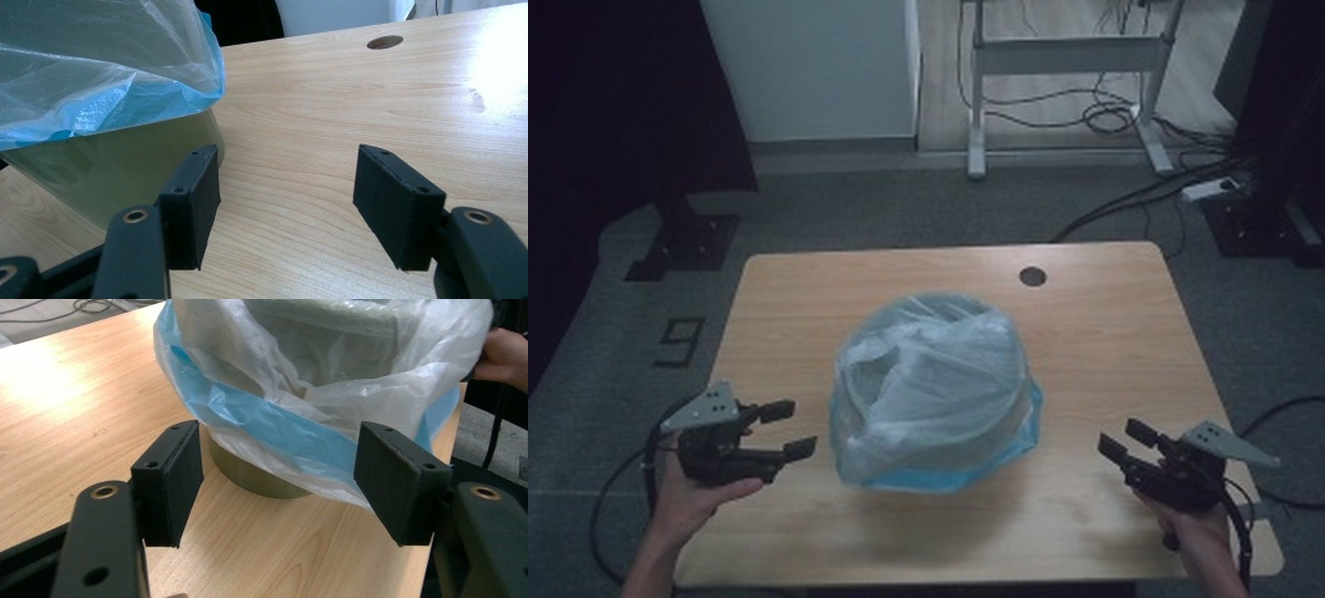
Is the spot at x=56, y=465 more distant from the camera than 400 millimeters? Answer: no
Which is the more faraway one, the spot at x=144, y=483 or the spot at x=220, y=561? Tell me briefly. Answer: The spot at x=220, y=561 is the more distant one.
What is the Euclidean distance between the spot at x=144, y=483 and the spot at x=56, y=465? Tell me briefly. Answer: My estimate is 267 millimeters.
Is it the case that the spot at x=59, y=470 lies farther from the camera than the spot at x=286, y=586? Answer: yes
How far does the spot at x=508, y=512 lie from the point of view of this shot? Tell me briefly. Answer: Roughly 63 millimeters.
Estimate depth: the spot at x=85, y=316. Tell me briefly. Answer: 1713 millimeters or so.
